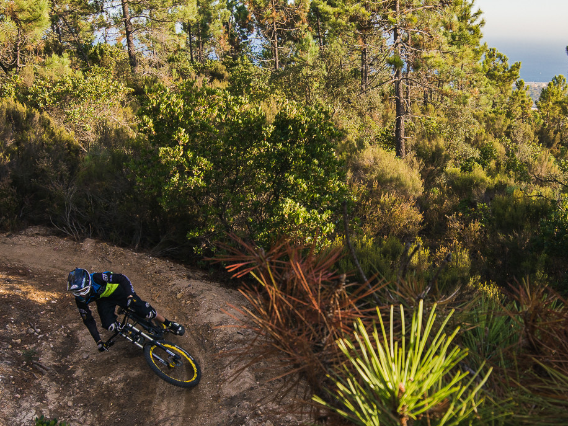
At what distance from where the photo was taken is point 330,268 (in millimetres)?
2364

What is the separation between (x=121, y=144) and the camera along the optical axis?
47.5ft

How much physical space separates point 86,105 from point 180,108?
1001 cm

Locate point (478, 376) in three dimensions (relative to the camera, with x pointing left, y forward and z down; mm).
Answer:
(-774, 1692, 651)

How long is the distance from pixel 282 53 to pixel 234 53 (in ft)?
19.8

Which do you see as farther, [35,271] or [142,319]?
[35,271]

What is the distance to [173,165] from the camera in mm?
8498

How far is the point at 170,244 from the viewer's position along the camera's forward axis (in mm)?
10824

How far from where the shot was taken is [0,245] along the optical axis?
410 inches

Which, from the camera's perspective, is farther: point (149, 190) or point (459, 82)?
point (459, 82)

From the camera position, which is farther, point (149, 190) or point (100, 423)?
point (149, 190)

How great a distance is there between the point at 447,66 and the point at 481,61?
2019 cm

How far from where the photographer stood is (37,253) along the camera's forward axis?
10.2 metres

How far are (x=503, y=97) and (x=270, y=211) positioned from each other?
3400 cm

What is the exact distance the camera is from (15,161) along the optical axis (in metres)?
11.9

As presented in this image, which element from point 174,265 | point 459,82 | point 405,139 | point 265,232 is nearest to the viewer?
point 265,232

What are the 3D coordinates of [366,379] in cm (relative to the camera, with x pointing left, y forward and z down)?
(-26, 139, 53)

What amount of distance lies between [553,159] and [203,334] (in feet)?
54.7

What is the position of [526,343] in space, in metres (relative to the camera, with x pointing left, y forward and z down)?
(-1.11, 1.94, 0.60)

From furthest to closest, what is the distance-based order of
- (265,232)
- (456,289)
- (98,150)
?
(98,150) → (265,232) → (456,289)

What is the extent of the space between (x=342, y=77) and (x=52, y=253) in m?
14.9

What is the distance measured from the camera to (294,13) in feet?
119

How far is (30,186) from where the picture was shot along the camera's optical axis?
11.8 meters
